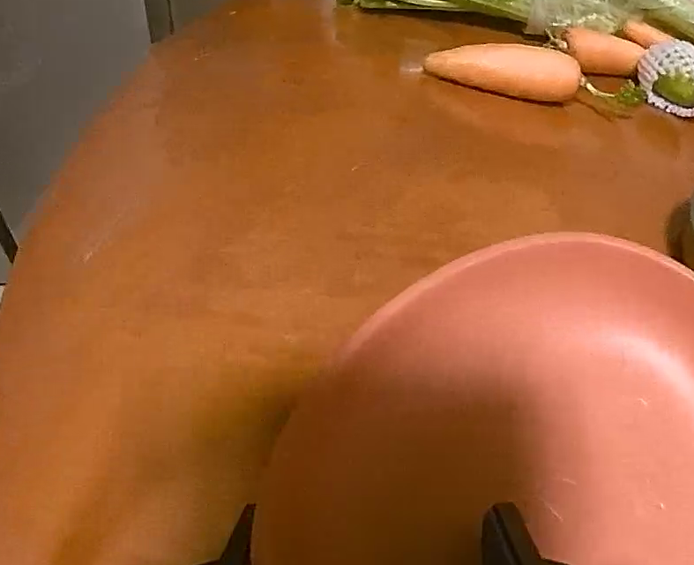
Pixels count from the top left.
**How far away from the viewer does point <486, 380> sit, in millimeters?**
It's roughly 135 mm from the lens.

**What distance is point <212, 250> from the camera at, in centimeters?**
About 20.1 cm from the camera.

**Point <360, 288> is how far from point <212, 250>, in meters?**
Roughly 0.059 m in a straight line.

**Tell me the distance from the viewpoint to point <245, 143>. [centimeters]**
Looks like 25.2 cm.

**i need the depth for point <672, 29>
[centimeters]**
It's 32.2 cm away.

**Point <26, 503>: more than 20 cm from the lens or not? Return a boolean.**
false

